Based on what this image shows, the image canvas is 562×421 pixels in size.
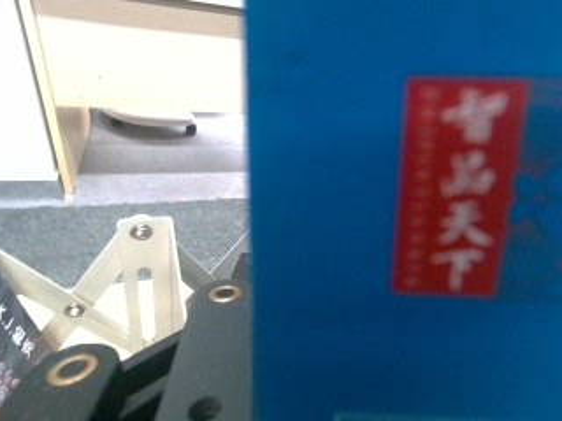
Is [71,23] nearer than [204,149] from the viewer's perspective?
Yes

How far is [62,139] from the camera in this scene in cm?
134.1

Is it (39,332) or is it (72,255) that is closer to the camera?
(39,332)

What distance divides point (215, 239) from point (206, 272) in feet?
3.79

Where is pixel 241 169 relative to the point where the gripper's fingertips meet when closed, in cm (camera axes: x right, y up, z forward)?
(-19.3, 19.4, 163.4)

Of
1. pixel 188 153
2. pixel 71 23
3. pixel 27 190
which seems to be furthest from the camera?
pixel 188 153

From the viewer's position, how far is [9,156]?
131.3cm

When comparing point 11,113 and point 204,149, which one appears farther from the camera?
point 204,149

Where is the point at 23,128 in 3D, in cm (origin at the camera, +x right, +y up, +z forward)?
(-80.1, 25.6, 126.8)

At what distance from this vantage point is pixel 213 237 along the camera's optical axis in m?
1.36

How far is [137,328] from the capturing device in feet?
0.73

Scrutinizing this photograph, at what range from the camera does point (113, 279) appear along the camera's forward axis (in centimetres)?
20.4

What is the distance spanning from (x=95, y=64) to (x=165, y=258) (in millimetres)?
1237

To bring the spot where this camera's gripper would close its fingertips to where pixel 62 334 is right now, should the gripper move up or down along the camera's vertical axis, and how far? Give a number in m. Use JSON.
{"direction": "down", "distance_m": 0.059}

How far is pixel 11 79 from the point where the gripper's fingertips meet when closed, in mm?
1381

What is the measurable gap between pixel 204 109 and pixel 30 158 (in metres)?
0.59

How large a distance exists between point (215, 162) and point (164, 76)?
537 mm

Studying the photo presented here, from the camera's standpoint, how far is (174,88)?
1326 mm

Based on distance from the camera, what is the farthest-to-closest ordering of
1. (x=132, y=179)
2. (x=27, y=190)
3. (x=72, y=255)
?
(x=132, y=179) > (x=27, y=190) > (x=72, y=255)

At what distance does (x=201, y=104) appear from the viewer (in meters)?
1.38

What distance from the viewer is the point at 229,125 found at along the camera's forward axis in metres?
2.08

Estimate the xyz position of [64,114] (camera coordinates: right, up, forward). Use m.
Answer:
(-0.735, 0.327, 1.370)

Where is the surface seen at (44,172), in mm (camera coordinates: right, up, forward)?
(-800, 129, 1375)

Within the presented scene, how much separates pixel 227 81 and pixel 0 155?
29.96 inches

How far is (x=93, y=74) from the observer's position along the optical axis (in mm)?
1239

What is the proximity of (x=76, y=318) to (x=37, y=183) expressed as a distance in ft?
4.58
